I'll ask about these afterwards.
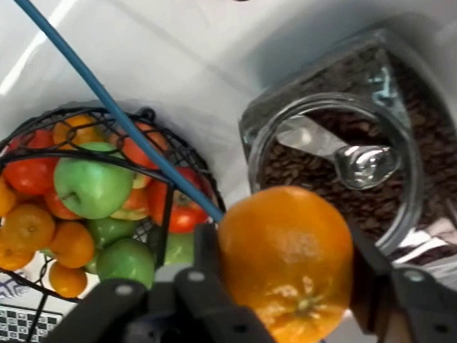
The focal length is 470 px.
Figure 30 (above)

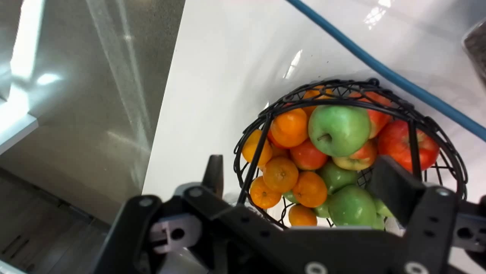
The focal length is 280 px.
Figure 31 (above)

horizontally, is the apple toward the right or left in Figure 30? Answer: left
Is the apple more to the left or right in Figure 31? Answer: right
